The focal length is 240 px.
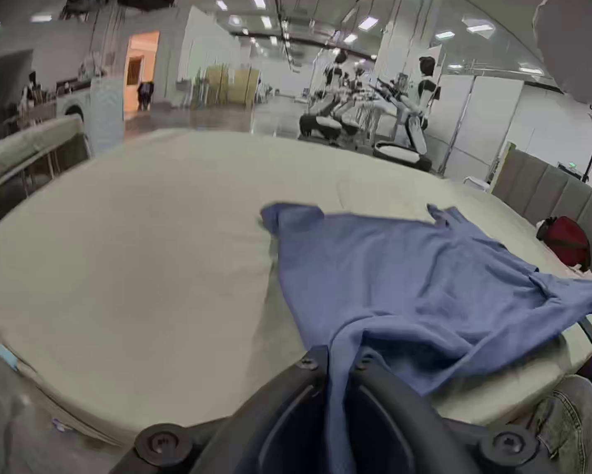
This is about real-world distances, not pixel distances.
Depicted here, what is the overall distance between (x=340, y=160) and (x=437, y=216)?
483 mm

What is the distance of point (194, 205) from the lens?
432 mm

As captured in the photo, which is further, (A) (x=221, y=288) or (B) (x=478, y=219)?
(B) (x=478, y=219)

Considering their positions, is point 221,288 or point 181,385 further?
point 221,288

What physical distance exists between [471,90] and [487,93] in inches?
14.45

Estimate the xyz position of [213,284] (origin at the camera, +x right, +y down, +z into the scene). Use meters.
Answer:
(-0.102, 0.057, 0.278)

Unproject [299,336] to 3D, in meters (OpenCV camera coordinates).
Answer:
(0.001, 0.101, 0.227)

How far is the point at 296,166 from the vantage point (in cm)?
72.2

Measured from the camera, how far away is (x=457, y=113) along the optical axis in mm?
2737

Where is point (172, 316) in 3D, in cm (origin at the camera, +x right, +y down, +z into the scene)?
(-13.7, 8.3, 23.0)

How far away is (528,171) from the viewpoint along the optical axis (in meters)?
0.84

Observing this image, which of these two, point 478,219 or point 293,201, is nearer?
point 293,201

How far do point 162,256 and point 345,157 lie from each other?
850 millimetres

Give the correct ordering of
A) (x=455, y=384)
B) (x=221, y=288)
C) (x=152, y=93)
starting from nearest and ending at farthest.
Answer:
(x=455, y=384), (x=221, y=288), (x=152, y=93)

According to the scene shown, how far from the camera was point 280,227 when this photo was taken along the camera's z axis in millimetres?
373

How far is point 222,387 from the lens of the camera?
0.18 meters

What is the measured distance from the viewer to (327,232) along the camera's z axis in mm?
373

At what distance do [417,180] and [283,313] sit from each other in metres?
0.90

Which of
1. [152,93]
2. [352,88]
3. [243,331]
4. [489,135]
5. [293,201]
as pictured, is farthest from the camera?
[152,93]

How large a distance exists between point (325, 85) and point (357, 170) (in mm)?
3410

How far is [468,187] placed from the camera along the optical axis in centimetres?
109.9

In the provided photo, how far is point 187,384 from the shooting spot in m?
0.17

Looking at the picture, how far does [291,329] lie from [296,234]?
0.16 metres
